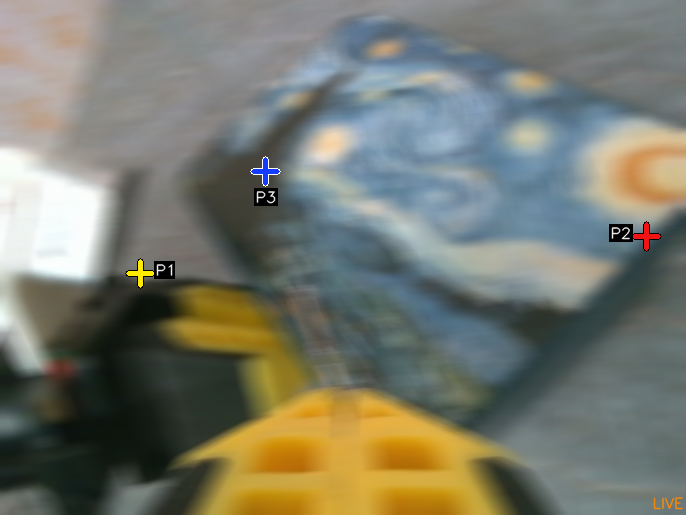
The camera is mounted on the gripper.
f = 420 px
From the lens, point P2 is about 117mm away.
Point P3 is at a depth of 194mm.
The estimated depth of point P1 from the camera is 406mm.
